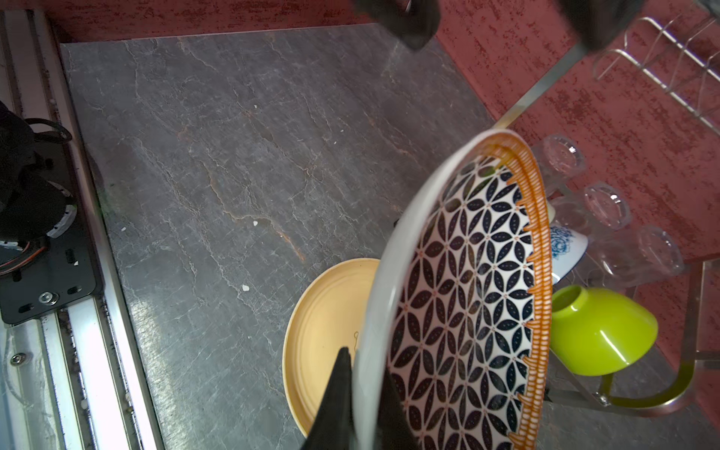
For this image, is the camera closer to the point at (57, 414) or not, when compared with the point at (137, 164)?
Yes
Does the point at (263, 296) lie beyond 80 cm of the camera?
No
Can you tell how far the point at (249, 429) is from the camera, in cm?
26.5 cm
